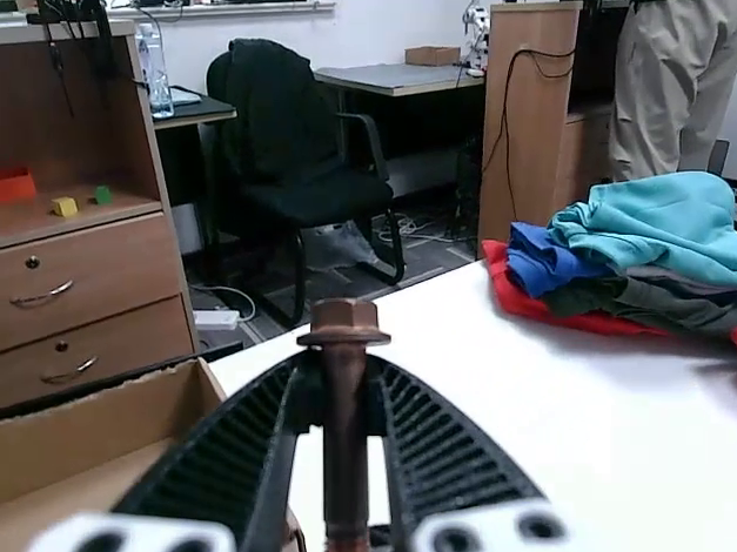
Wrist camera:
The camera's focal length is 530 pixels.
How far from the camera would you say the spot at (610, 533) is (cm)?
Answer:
27.8 cm.
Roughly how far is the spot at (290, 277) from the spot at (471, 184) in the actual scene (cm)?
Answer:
93.4 cm.
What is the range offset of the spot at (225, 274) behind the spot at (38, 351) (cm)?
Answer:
112.1 cm.
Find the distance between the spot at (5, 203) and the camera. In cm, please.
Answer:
118.8 cm.
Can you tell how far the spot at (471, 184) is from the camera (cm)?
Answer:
242.0 cm.
